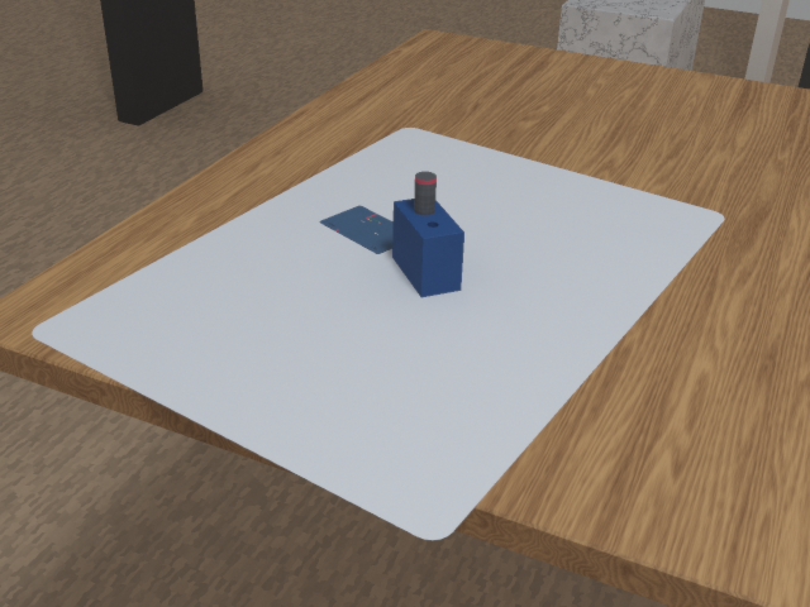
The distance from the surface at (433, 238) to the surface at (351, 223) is 6 inches.
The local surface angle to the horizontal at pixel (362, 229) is 0 degrees.
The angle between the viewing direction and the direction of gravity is 57 degrees.
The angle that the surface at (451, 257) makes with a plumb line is 0 degrees.
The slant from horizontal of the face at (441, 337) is 0 degrees.
